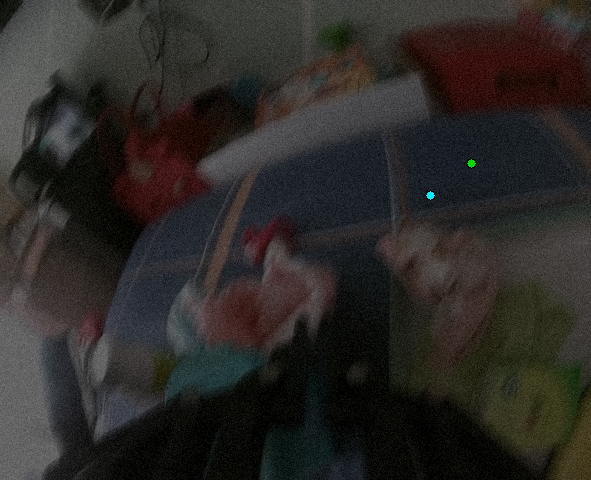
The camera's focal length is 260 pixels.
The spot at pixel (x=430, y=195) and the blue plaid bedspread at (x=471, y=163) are 5.9 cm apart.
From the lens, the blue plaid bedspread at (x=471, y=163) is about 19.0 cm away.
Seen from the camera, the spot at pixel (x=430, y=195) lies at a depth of 19.6 cm.
